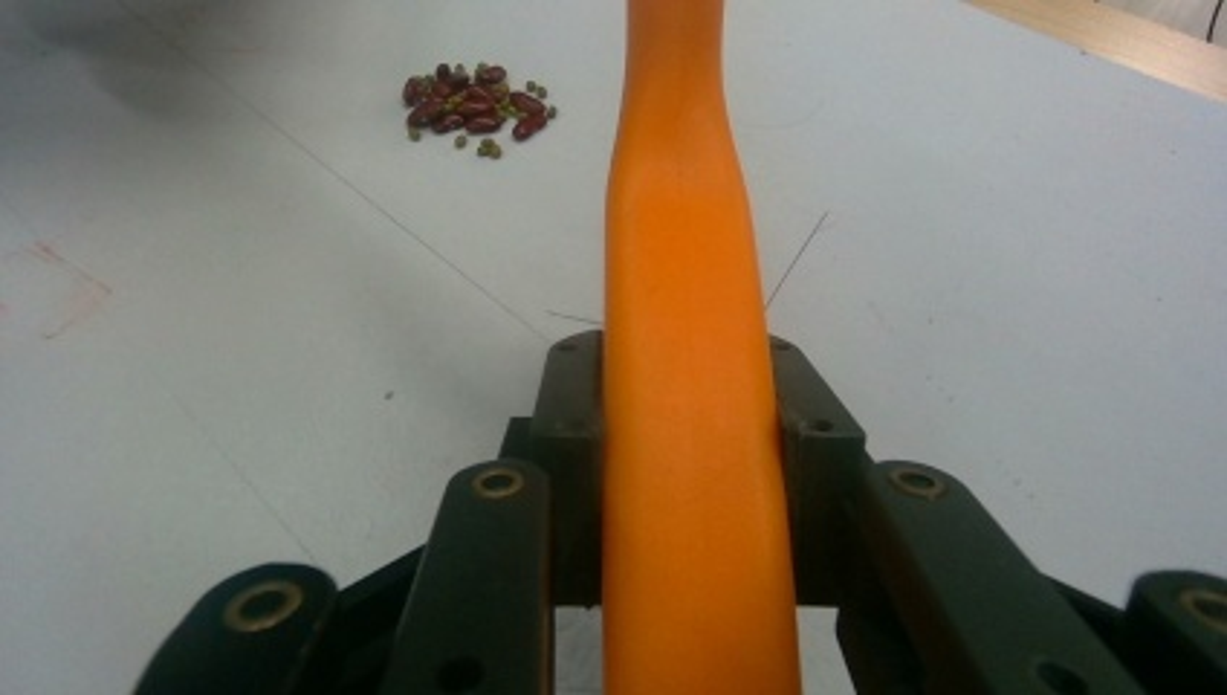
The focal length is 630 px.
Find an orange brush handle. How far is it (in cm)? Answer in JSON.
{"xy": [701, 606], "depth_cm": 7.0}
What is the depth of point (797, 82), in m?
0.287
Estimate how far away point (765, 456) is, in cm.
7.9
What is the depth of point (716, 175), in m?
0.107
